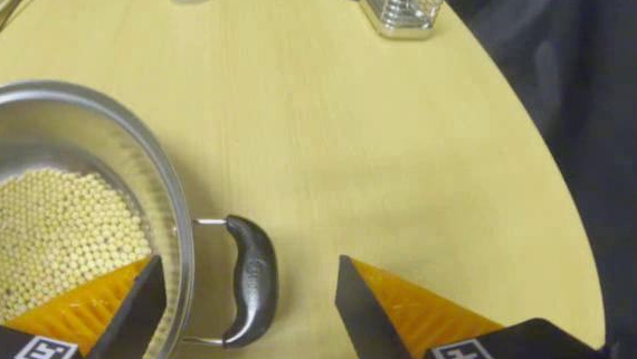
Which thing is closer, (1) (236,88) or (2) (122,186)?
(2) (122,186)

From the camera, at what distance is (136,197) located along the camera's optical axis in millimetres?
222

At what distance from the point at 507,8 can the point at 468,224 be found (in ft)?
2.192

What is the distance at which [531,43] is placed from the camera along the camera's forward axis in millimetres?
691

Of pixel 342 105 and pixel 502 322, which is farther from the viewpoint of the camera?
pixel 342 105

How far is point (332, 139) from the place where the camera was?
0.989ft

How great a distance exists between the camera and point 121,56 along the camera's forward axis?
31.9 cm

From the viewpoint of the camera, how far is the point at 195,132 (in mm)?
284

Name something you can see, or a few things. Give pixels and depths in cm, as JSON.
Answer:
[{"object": "round pale wooden table", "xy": [323, 101], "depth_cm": 32.3}]

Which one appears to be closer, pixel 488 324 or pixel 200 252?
pixel 488 324

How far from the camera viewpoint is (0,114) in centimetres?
19.0

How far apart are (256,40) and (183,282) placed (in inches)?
11.95

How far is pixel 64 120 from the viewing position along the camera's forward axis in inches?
8.15

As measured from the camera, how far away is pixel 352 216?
0.266 meters

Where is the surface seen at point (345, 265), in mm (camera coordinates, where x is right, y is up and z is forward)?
(13, -43, 152)

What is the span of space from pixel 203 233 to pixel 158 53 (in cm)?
23.0

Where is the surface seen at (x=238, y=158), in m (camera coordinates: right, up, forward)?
(-0.063, 0.018, 0.278)

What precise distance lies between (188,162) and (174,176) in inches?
3.59
